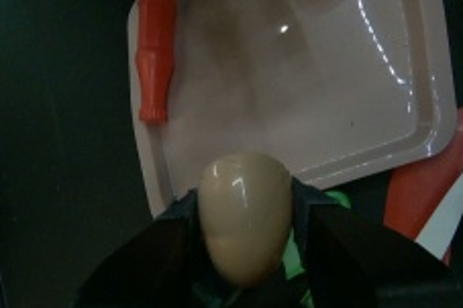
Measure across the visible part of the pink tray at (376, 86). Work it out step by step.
Real span ≈ 21.8 cm
Edges: (132, 79), (446, 29)
Span in the image = sqrt((446 - 132)^2 + (79 - 29)^2) = 318 px
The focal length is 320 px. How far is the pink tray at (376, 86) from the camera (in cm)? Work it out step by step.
Depth = focal length * real span / span in the image = 320 * 21.8 / 318 = 21.9 cm
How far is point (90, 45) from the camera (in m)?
0.283
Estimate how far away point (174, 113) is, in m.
0.251
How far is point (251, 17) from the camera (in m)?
0.238
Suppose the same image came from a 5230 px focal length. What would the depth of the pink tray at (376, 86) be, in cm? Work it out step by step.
Depth = focal length * real span / span in the image = 5230 * 21.8 / 318 = 358.5 cm
